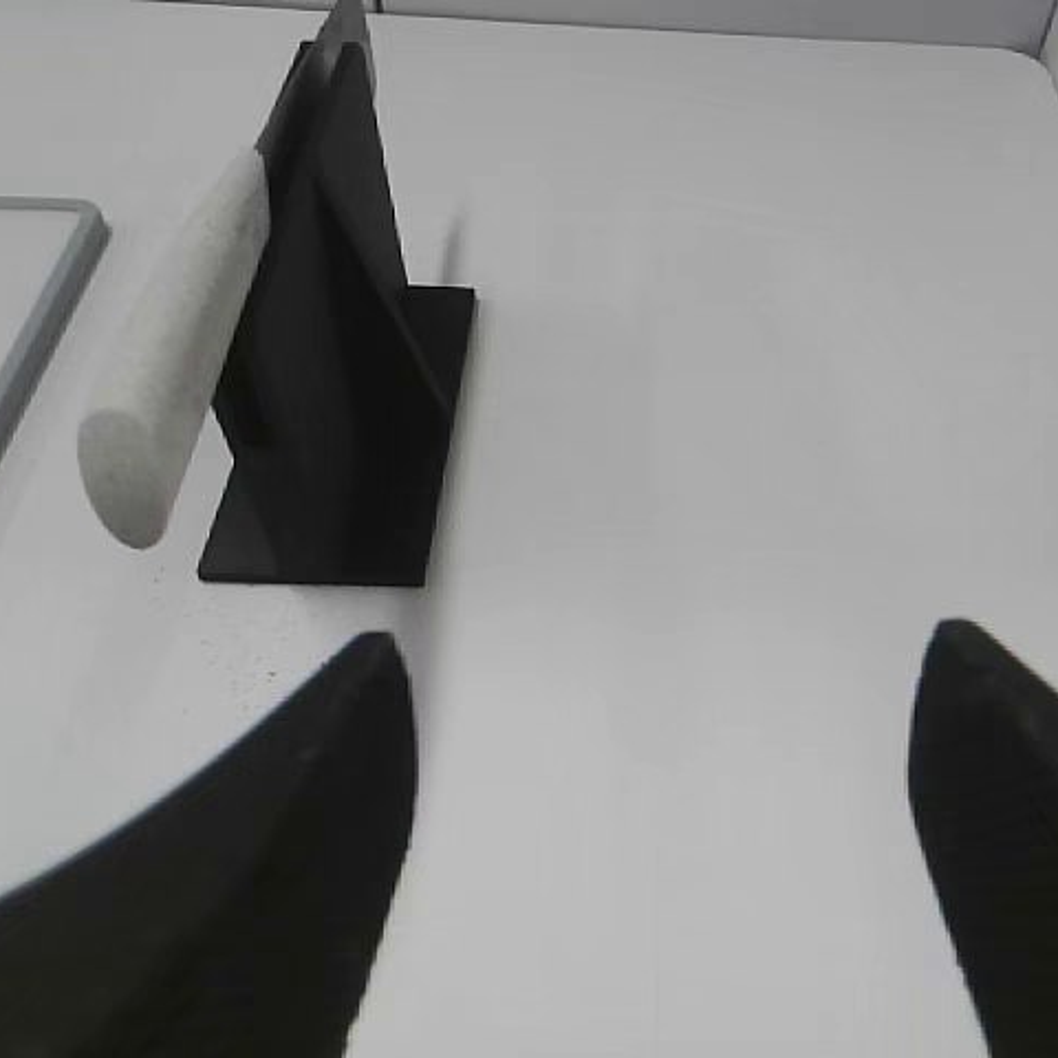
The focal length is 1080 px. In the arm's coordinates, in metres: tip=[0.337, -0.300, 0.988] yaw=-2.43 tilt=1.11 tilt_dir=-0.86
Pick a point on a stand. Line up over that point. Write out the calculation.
Stand: pixel (333, 395)
Going straight down, the gripper lands: below the image
Error right in the image: about -0.109 m
Error up in the image: about 0.198 m
Image right, in the arm's axes = (cos(yaw), sin(yaw)) = (cos(-2.43), sin(-2.43)) = (-0.757, -0.653)
Image up, in the arm's axes = (-sin(yaw), cos(yaw)) = (0.653, -0.757)
Move = error right * image right + error up * image up = -0.109 * (-0.757, -0.653) + 0.198 * (0.653, -0.757) = (0.212, -0.079) m
New position = tip + move = (0.337, -0.300) + (0.212, -0.079) = (0.549, -0.379) m
Distance to move = sqrt(0.212^2 + (-0.079)^2) = 0.226 m
Lined up before moving (within 0.02 m)? 0.226 >= 0.02, so no
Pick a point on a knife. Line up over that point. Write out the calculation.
Knife: pixel (184, 366)
Going straight down, the gripper lands: below the image
Error right in the image: about -0.111 m
Error up in the image: about 0.127 m
Image right, in the arm's axes = (cos(yaw), sin(yaw)) = (cos(-2.43), sin(-2.43)) = (-0.757, -0.653)
Image up, in the arm's axes = (-sin(yaw), cos(yaw)) = (0.653, -0.757)
Move = error right * image right + error up * image up = -0.111 * (-0.757, -0.653) + 0.127 * (0.653, -0.757) = (0.167, -0.024) m
New position = tip + move = (0.337, -0.300) + (0.167, -0.024) = (0.504, -0.324) m
Distance to move = sqrt(0.167^2 + (-0.024)^2) = 0.169 m
Lined up before moving (within 0.02 m)? 0.169 >= 0.02, so no
